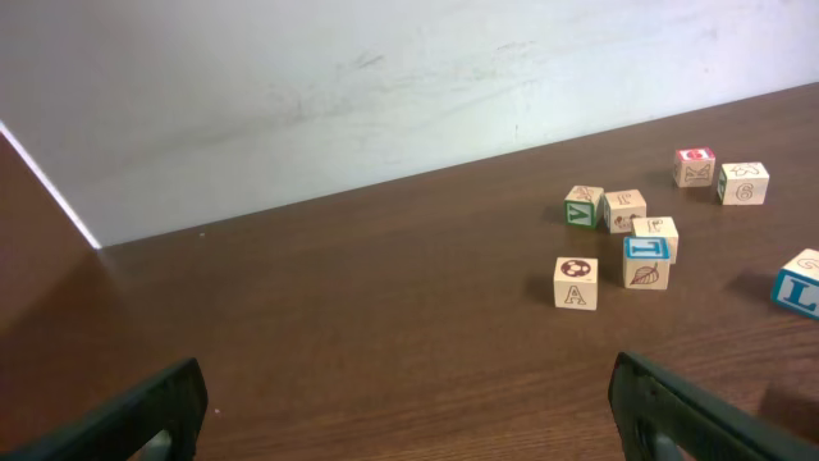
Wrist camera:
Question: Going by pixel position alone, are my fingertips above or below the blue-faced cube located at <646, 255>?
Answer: below

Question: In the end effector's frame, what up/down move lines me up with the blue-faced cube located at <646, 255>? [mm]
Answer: 83 mm down

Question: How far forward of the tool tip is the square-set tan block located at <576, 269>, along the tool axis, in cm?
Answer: 20.5 cm

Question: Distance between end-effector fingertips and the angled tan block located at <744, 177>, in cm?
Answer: 42.1 cm

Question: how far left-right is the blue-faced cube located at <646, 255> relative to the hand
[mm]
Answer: 180 mm to the right

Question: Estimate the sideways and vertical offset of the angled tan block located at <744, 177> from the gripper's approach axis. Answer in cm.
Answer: 30.3 cm to the right / 4.8 cm down

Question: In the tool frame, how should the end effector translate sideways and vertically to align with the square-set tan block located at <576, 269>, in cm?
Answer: 12.9 cm to the right / 9.6 cm down

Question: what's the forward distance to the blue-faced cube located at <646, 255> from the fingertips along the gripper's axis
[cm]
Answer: 20.4 cm

